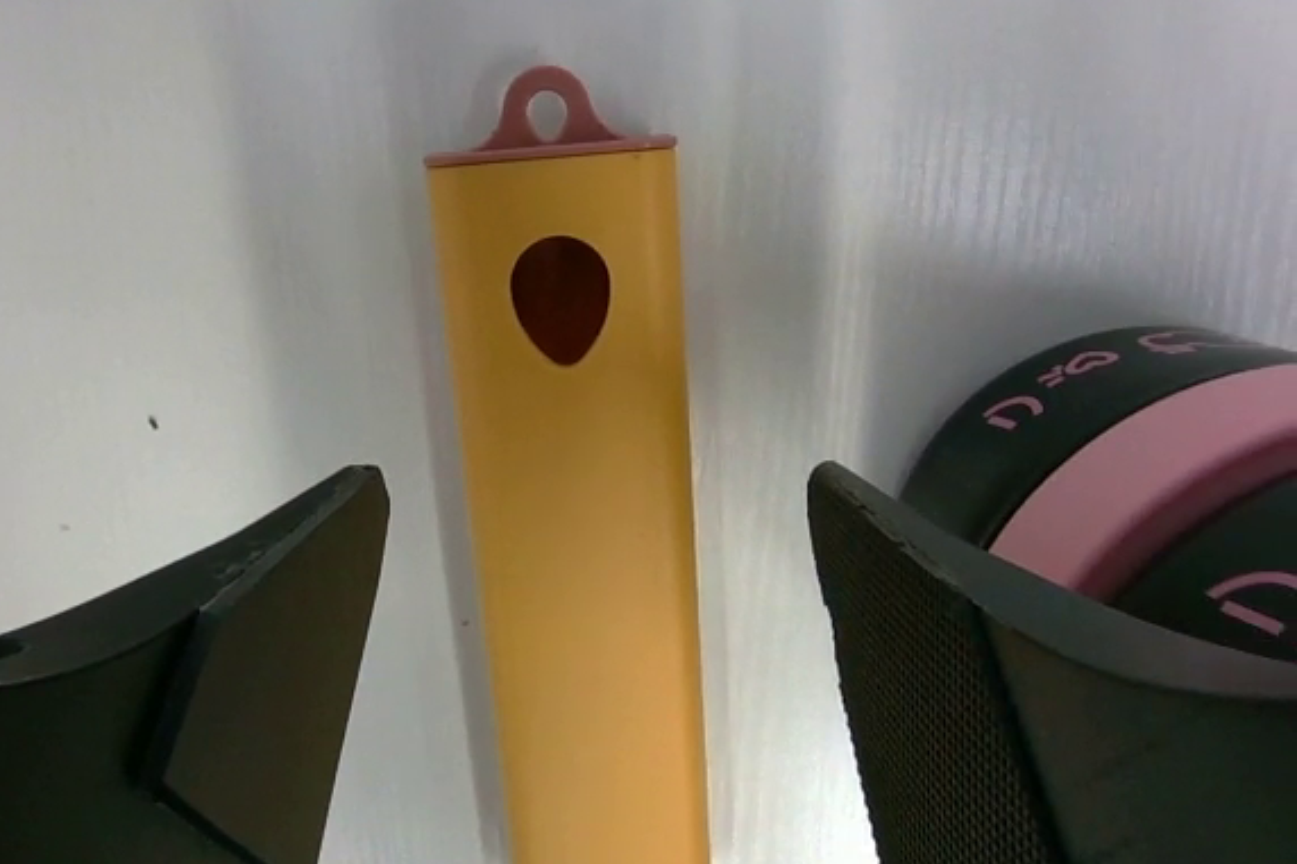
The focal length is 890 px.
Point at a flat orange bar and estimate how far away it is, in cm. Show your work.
Location: (572, 509)
Edge pixels: (467, 497), (689, 486)
Size in the image = √((689 − 467)² + (497 − 486)²) = 222 px
Physical size ≈ 4.6 cm
Distance from the camera = focal length × physical size ÷ size in the image = 890 × 4.6 ÷ 222 = 18.4 cm
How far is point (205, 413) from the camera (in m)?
0.212
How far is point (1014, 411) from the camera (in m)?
0.192
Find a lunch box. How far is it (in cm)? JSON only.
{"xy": [1150, 484], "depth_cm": 14.6}
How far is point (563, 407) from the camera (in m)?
0.173
